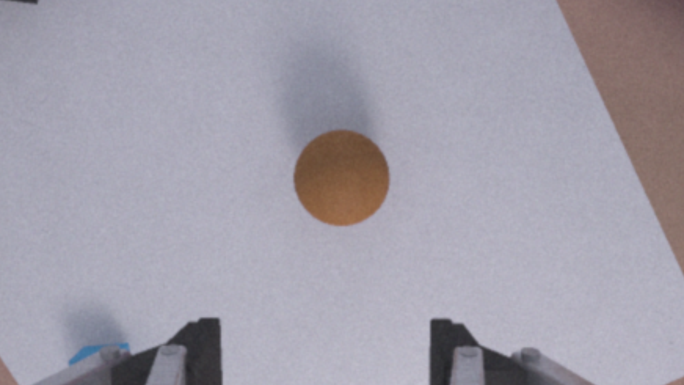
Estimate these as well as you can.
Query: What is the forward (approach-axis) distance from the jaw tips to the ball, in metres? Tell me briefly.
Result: Estimated 0.056 metres.
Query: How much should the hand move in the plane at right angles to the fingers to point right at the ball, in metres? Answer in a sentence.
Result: Correction is 0.003 metres right and 0.044 metres up.
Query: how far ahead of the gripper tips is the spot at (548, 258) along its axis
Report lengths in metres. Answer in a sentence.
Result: The spot at (548, 258) is 0.096 metres ahead.
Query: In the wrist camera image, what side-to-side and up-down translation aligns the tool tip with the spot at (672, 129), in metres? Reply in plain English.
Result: Needs 0.147 metres right and 0.060 metres up to point at the spot at (672, 129).
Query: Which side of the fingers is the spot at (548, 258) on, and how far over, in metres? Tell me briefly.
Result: Close to 0.096 metres right.
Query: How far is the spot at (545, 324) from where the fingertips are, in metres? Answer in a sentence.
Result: Distance is 0.140 metres.
